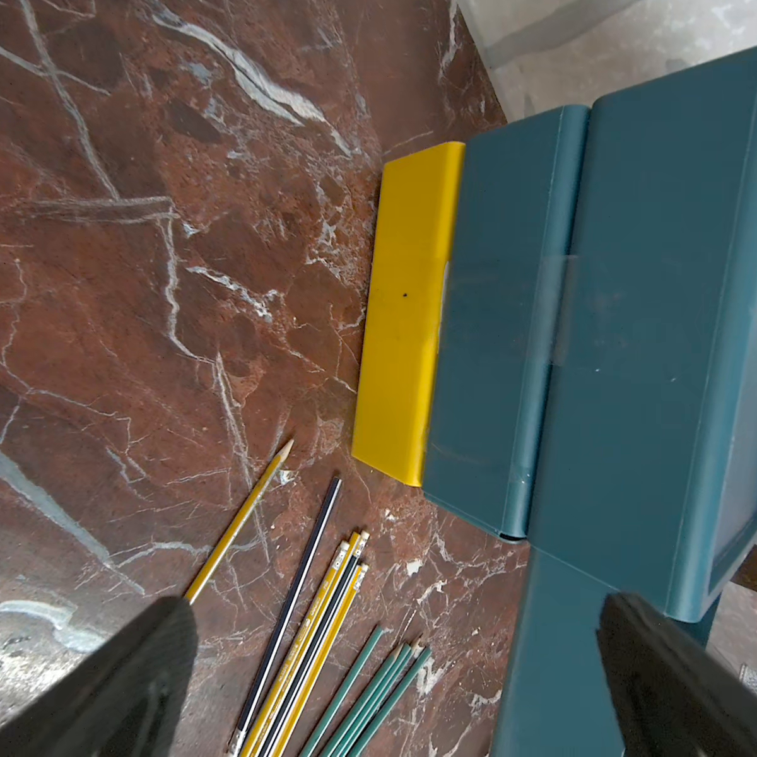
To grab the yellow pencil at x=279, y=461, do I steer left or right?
Left.
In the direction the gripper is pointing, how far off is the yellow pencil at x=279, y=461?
16.5 centimetres.
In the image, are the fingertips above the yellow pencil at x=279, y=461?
No.
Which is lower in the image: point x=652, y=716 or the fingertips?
Point x=652, y=716.
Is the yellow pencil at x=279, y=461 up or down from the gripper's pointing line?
Down.
